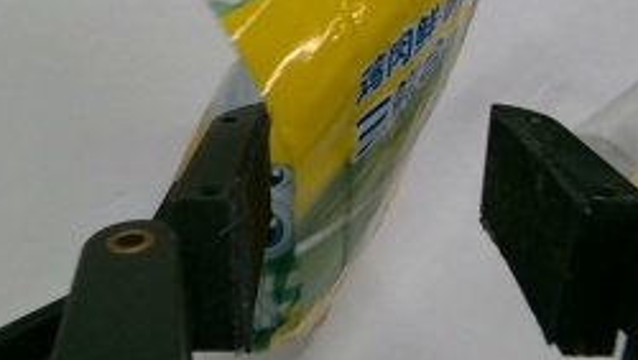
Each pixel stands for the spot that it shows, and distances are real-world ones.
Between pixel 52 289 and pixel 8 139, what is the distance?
0.204 feet

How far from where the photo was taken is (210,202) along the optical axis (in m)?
0.073

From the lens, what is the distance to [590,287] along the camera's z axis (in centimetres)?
7.7

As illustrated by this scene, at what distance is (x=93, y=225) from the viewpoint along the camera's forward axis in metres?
0.207

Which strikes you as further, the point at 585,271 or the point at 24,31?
the point at 24,31

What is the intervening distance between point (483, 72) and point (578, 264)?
26.4 cm

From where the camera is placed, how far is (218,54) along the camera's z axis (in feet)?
0.859

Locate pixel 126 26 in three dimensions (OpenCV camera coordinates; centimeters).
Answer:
(-8.9, -7.1, 25.1)

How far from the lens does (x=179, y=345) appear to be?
0.056m

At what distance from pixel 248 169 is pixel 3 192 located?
159mm

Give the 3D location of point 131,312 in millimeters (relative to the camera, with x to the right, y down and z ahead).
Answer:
(-20, 14, 60)

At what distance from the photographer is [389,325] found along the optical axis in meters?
0.231

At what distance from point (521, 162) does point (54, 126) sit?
19.0 centimetres

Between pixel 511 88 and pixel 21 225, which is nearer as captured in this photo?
pixel 21 225

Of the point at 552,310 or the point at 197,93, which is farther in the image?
the point at 197,93

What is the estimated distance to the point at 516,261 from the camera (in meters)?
0.092

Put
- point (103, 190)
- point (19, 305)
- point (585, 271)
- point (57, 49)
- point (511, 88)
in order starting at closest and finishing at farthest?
point (585, 271)
point (19, 305)
point (103, 190)
point (57, 49)
point (511, 88)

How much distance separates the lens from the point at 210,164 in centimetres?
8.2

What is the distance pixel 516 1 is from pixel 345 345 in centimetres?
26.4

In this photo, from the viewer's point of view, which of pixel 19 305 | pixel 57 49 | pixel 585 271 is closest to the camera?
pixel 585 271

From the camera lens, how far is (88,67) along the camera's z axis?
23.5 cm

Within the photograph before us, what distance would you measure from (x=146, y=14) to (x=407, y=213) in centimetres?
15.5

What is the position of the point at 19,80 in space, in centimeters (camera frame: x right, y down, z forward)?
(-12.2, -4.1, 22.3)
